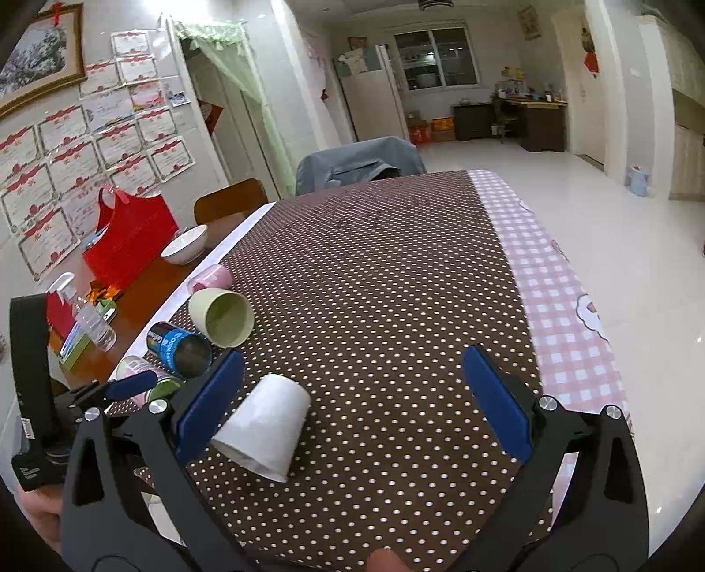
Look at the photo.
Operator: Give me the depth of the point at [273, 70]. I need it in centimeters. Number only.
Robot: 174.7
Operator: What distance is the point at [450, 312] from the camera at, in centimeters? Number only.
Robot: 30.7
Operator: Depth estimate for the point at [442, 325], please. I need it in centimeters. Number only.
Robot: 29.4
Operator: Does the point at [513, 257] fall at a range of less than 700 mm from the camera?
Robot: yep
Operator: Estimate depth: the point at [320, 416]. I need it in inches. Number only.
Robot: 9.7
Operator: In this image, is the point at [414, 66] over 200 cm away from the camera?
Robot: yep
